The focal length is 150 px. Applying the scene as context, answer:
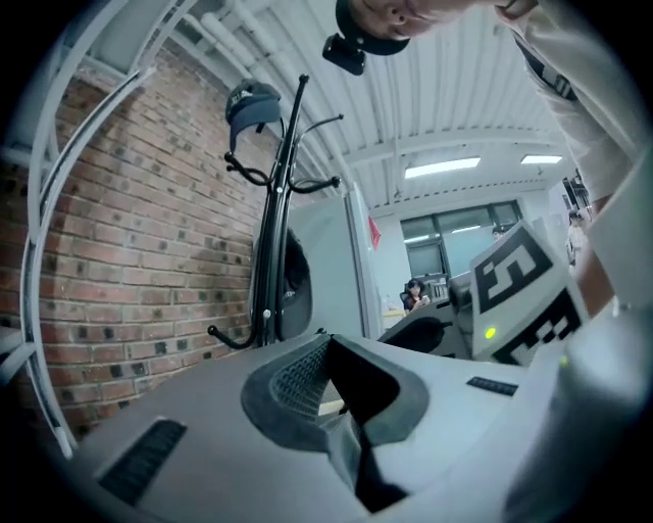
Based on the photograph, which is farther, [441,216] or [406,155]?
[441,216]

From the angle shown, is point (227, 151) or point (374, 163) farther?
point (374, 163)

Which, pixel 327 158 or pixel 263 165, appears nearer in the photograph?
pixel 263 165

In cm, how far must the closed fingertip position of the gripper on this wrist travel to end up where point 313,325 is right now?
47.5

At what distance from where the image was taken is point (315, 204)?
2.013 feet

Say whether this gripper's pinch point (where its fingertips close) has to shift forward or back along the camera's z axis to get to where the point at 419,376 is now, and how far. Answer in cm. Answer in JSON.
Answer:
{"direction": "back", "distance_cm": 5.9}

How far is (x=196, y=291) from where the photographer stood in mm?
481

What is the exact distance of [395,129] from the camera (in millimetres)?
1525

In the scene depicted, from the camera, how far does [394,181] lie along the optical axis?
2.681 meters

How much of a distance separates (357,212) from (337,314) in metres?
0.363

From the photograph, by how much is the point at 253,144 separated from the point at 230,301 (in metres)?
1.054

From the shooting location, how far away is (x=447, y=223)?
131.70 inches

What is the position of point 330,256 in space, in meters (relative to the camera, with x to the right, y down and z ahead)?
(0.011, -0.010, 0.559)

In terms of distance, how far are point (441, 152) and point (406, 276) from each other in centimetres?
262.0

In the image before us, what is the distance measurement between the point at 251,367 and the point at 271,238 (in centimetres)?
24.4

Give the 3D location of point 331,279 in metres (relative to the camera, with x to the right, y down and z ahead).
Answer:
(0.015, 0.071, 0.546)

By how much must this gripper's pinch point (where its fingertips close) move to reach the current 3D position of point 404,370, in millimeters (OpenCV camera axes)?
(28, -2, -53)

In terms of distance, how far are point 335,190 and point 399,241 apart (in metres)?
2.210

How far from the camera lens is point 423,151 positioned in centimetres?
188.3

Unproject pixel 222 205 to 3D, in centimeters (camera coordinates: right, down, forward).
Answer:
(-50.9, -26.3, 65.0)

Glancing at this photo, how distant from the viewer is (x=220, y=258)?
612 mm

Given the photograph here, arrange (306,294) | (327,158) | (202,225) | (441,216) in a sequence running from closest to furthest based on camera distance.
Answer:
(306,294) → (202,225) → (327,158) → (441,216)

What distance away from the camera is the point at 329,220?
1.901 ft

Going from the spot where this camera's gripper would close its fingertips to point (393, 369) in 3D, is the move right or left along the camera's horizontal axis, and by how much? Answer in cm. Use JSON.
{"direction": "right", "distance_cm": 2.3}

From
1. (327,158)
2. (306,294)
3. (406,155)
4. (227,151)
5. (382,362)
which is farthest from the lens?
(406,155)

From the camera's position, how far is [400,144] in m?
1.658

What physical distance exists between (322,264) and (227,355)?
1.885 ft
